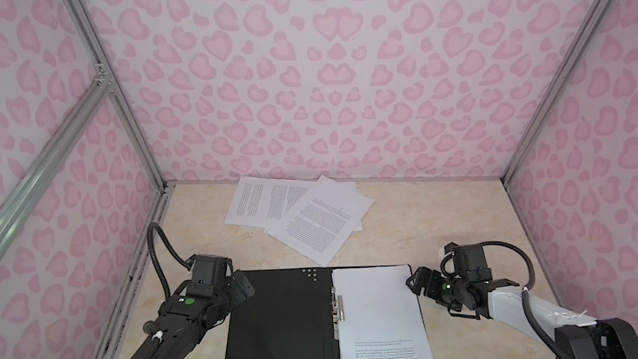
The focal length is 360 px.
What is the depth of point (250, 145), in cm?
115.7
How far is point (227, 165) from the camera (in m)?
1.220
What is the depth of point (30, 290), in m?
0.725
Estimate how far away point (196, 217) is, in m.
1.155
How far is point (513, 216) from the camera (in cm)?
115.0
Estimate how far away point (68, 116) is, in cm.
82.4
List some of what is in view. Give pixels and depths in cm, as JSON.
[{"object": "aluminium frame diagonal bar", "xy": [100, 86], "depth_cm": 90.6}]
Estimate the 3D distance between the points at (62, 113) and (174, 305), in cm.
54.7
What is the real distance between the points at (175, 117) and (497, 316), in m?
0.974
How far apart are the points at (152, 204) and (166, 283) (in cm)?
67.3
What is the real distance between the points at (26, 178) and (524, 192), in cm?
134.0
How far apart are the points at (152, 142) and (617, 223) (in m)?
1.275
